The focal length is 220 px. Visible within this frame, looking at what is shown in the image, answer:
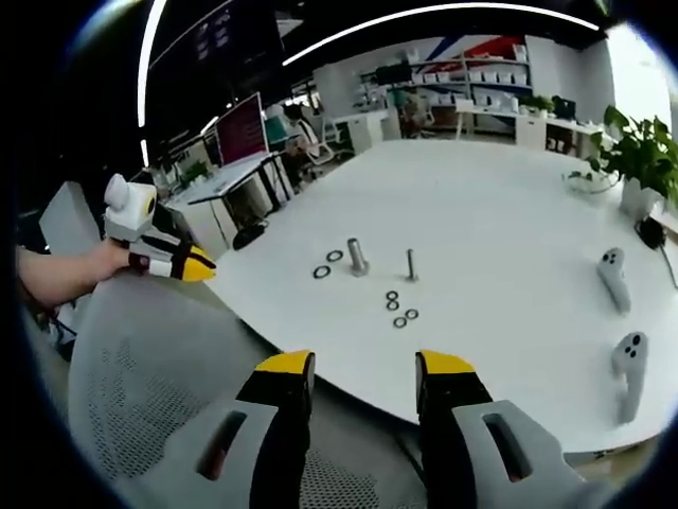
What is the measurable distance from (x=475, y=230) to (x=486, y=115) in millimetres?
5368

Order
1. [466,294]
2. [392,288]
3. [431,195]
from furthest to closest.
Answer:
[431,195] → [392,288] → [466,294]

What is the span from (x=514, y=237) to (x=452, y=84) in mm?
5730

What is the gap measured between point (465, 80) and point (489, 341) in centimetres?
587.1

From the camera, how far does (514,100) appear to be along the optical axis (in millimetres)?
1959

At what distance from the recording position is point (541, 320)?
0.23 metres

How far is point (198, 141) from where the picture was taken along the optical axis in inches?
156.42

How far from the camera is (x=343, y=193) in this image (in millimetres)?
707

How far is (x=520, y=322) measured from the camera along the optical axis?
23.9 centimetres

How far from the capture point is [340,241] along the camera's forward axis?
49.4cm

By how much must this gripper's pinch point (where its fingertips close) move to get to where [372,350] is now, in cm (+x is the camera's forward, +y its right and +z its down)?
(15.0, 1.0, 6.9)

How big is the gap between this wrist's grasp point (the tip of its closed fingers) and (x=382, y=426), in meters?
0.16

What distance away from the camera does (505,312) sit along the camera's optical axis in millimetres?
260

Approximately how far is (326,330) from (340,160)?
4.20 metres

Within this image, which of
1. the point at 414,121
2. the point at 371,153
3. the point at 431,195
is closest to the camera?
the point at 431,195

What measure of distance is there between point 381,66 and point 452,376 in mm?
6351

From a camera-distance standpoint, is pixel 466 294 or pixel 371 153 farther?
pixel 371 153

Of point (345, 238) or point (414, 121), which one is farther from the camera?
point (414, 121)

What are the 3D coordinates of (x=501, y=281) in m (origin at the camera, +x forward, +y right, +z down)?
(0.302, 0.231, 0.040)

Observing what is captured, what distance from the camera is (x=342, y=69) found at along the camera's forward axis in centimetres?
463.7

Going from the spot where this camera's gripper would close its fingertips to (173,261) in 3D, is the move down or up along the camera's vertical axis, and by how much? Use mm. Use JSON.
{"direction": "up", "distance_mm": 48}

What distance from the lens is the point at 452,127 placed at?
432.0 cm

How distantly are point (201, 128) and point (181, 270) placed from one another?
600.0 centimetres

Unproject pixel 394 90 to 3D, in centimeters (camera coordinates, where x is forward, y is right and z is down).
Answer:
(336.8, 73.1, -312.2)

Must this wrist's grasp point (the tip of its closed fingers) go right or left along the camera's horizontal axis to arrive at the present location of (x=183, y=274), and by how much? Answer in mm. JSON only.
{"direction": "left", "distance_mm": 233}

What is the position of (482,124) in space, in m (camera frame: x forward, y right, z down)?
(3.964, 2.941, -3.054)

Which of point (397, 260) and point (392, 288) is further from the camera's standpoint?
point (397, 260)
